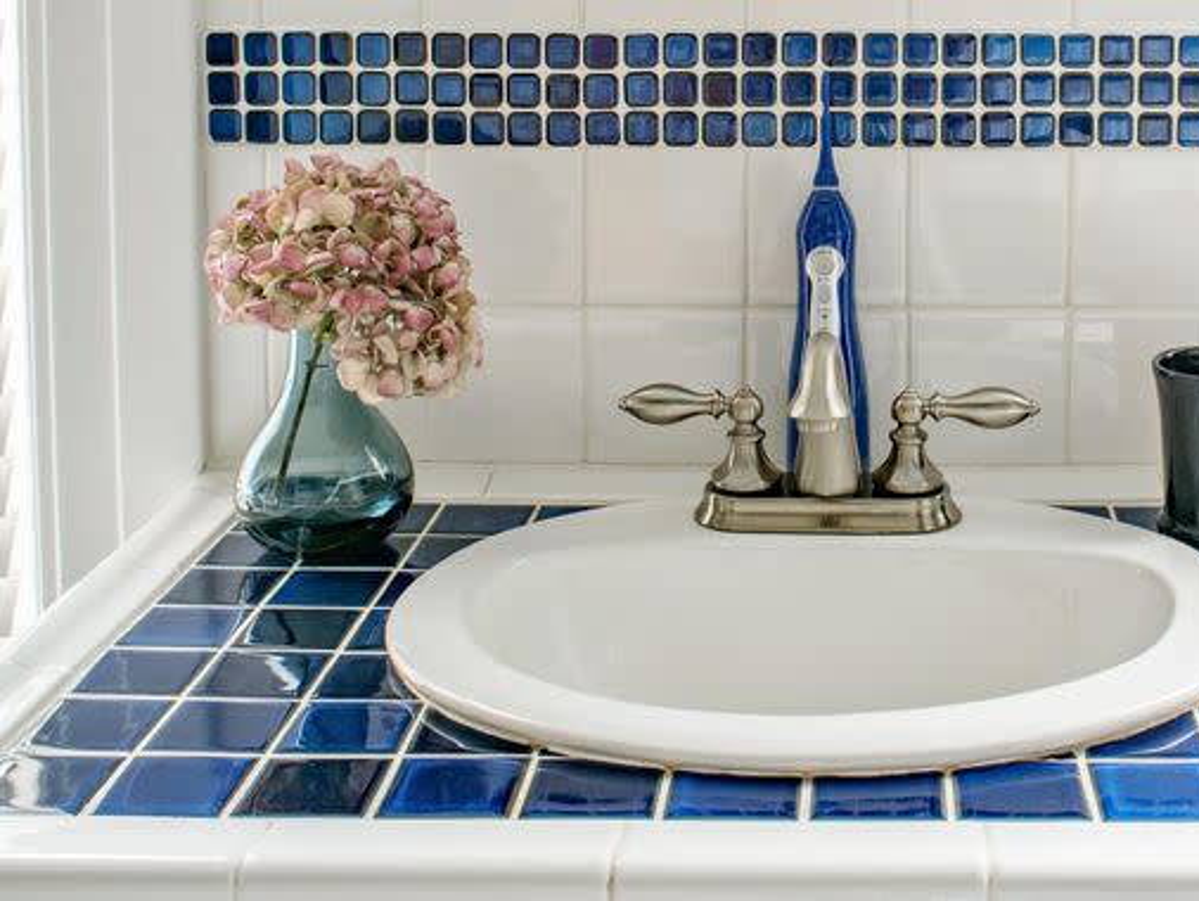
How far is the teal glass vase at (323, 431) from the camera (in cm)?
162.3
